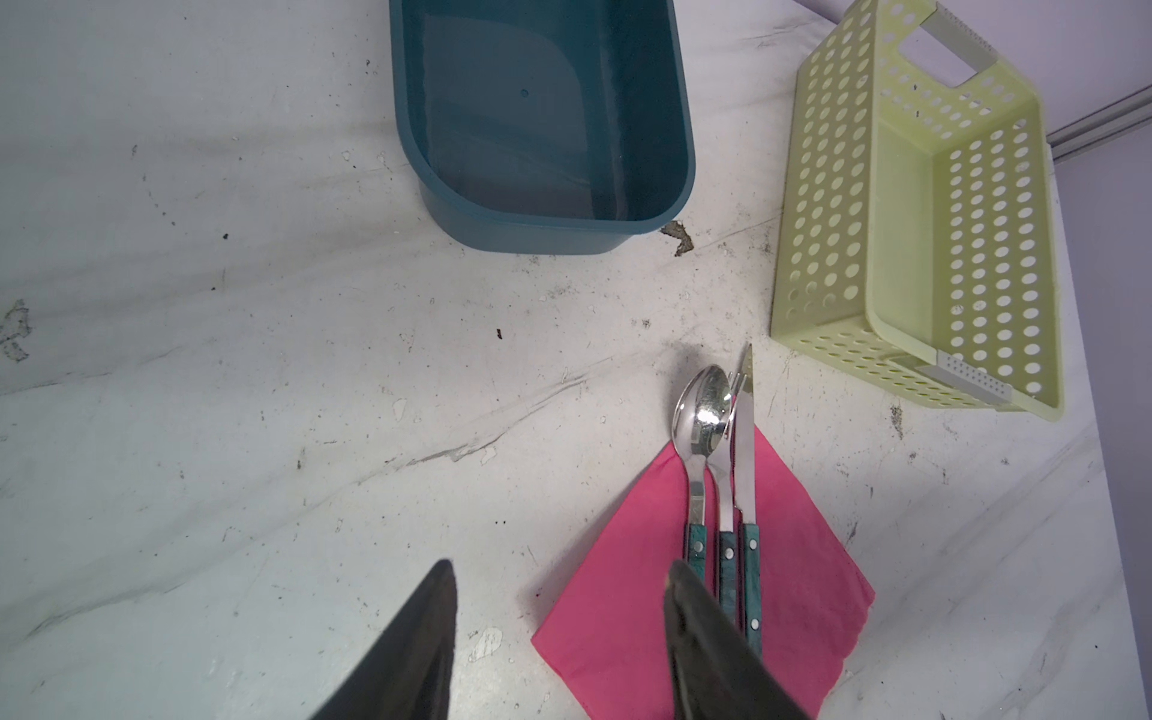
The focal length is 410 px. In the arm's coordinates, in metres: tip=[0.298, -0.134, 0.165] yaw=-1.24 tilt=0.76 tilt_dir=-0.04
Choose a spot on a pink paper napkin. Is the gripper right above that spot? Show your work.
Pink paper napkin: at (624, 593)
Spot straight below the gripper: (476, 512)
Gap right in the image ≈ 0.089 m
Gap up in the image ≈ -0.046 m
Image right, in the arm's axes = (cos(yaw), sin(yaw)) = (cos(-1.24), sin(-1.24)) = (0.325, -0.946)
Image up, in the arm's axes = (-sin(yaw), cos(yaw)) = (0.946, 0.325)
Move = gap right · image right + gap up · image up = 0.089 · (0.325, -0.946) + (-0.046) · (0.946, 0.325) = (-0.015, -0.099) m
Goal = tip + move = (0.298, -0.134) + (-0.015, -0.099) = (0.283, -0.233) m
Length of the move = √((-0.015)² + (-0.099)²) = 0.100 m
Lined up (within 0.02 m)? 0.100 ≥ 0.02, so no
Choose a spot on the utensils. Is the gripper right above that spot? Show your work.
Utensils: at (722, 485)
Spot straight below the gripper: (476, 512)
Gap right in the image ≈ 0.165 m
Gap up in the image ≈ 0.010 m
Image right, in the arm's axes = (cos(yaw), sin(yaw)) = (cos(-1.24), sin(-1.24)) = (0.325, -0.946)
Image up, in the arm's axes = (-sin(yaw), cos(yaw)) = (0.946, 0.325)
Move = gap right · image right + gap up · image up = 0.165 · (0.325, -0.946) + 0.010 · (0.946, 0.325) = (0.063, -0.153) m
Goal = tip + move = (0.298, -0.134) + (0.063, -0.153) = (0.361, -0.287) m
Length of the move = √(0.063² + (-0.153)²) = 0.165 m
Lined up (within 0.02 m)? 0.165 ≥ 0.02, so no
